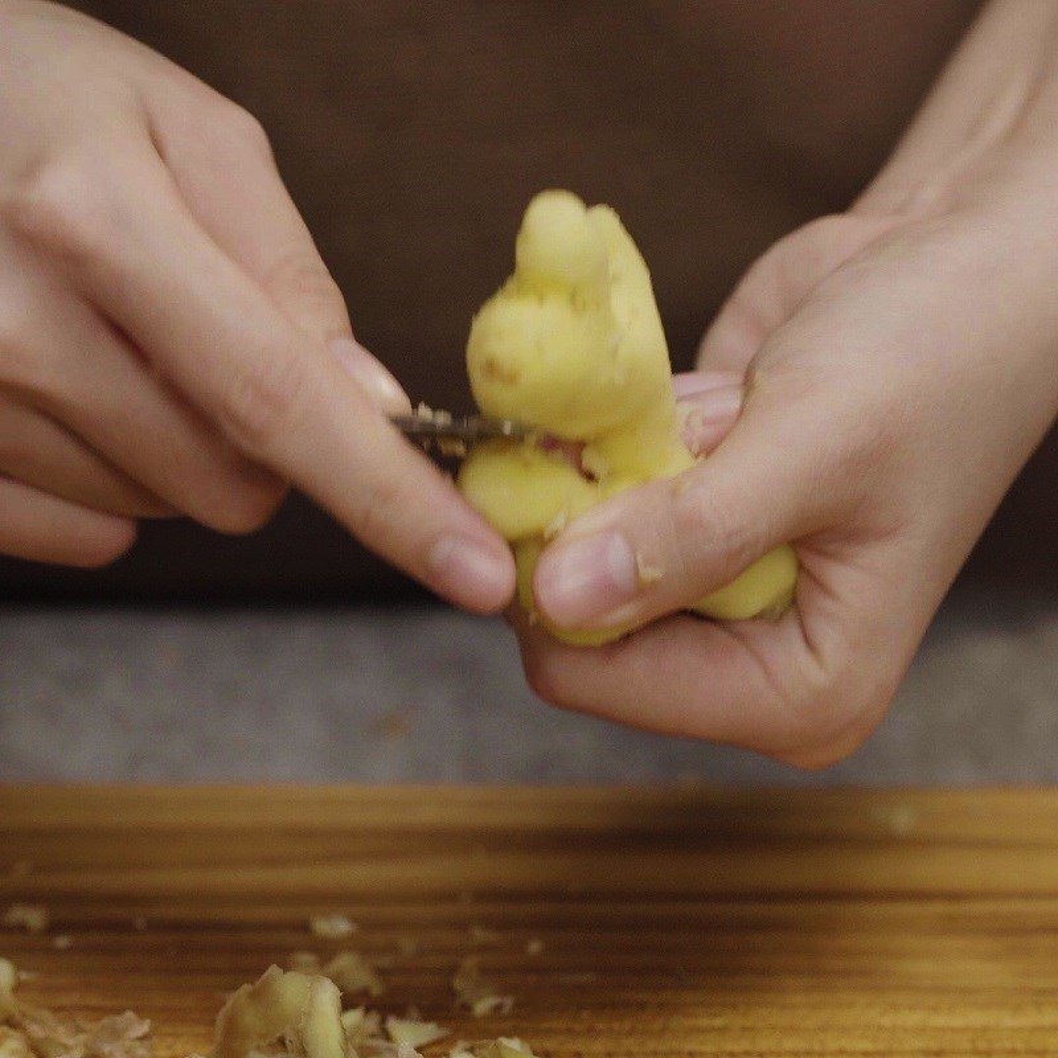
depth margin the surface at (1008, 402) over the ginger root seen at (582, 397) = 2.6 inches
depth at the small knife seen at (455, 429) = 14.5 inches
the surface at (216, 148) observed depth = 16.2 inches
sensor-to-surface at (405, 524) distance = 14.6 inches
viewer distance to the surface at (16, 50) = 15.9 inches
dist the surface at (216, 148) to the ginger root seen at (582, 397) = 3.9 inches
